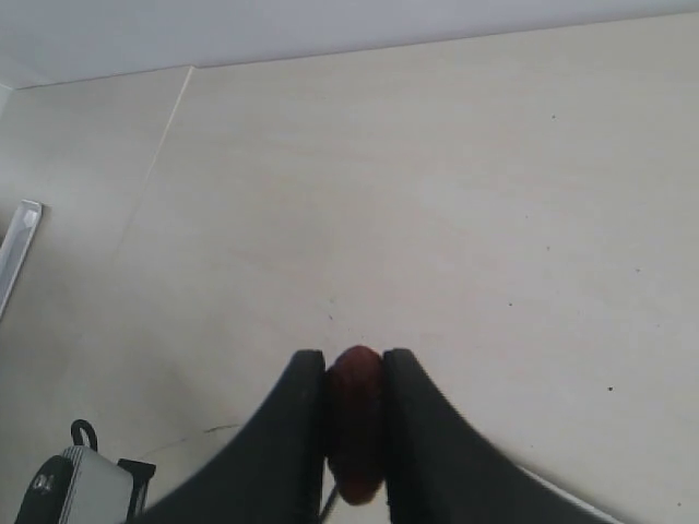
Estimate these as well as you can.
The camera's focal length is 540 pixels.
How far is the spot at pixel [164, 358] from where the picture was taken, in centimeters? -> 57.1 cm
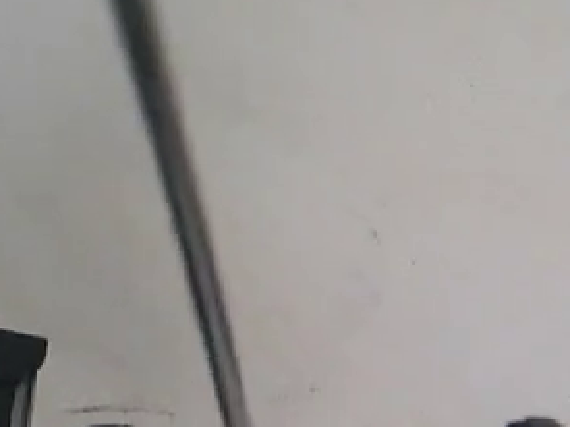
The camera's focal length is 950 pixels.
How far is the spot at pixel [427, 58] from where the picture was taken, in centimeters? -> 37.4 cm
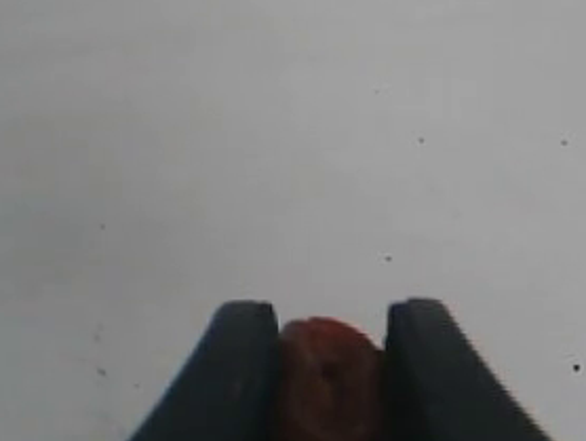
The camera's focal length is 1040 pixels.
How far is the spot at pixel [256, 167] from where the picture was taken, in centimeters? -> 37.4 cm
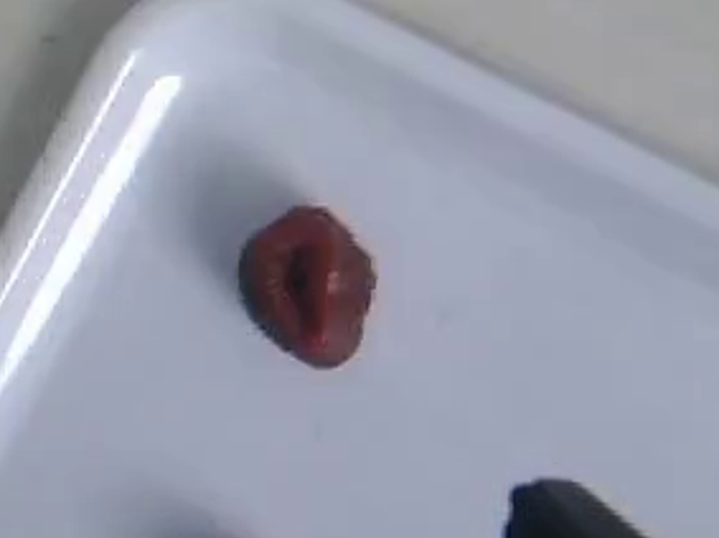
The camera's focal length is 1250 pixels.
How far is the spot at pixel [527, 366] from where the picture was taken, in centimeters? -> 22.6 cm
